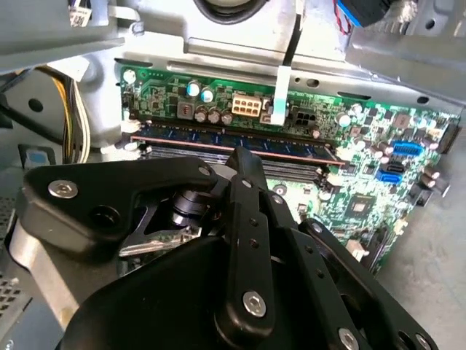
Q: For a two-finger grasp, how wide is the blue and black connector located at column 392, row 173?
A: 18 millimeters
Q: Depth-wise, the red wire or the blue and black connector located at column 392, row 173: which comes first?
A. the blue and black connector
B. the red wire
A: B
